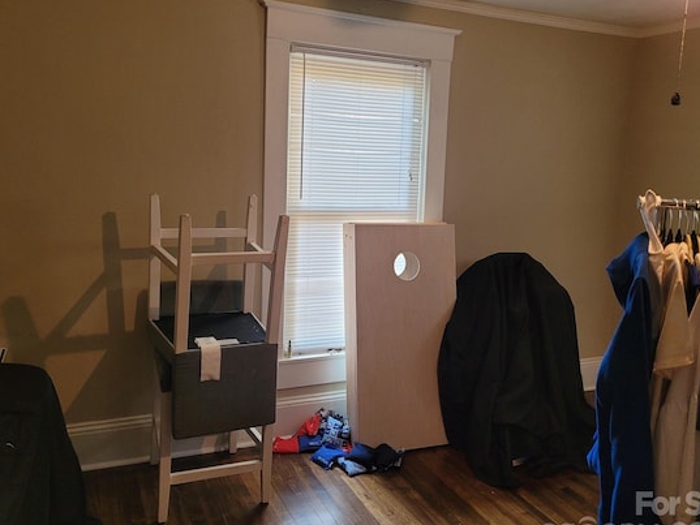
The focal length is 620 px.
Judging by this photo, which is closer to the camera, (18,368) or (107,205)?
(18,368)

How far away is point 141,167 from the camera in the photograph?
264cm

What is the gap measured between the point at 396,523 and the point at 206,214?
1513mm

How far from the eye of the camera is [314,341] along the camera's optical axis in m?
3.14

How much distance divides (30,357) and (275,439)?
1.16 meters

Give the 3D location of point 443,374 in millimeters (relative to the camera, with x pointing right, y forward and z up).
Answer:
(454, 3020, -541)

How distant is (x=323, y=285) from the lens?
3116mm

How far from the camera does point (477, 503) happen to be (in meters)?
2.59

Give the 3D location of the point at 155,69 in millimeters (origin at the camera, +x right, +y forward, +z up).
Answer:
(-814, 2610, 809)

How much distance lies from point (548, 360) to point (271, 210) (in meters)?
1.47

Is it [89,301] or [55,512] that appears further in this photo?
[89,301]

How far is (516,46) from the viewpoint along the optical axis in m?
3.35

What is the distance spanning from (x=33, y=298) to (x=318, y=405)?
4.61 feet

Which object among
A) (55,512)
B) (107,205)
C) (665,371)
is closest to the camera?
(665,371)

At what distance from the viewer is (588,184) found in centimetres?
369

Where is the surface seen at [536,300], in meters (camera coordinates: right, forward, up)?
(0.89, 2.99, -0.18)

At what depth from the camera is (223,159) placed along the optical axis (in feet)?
9.13

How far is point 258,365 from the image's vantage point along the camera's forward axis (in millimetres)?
2274

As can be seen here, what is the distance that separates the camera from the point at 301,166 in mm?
2980

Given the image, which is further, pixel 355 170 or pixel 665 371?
pixel 355 170

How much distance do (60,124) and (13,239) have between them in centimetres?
49

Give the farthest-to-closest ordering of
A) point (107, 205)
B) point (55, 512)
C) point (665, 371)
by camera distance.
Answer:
1. point (107, 205)
2. point (55, 512)
3. point (665, 371)

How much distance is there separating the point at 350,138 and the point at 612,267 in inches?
66.3
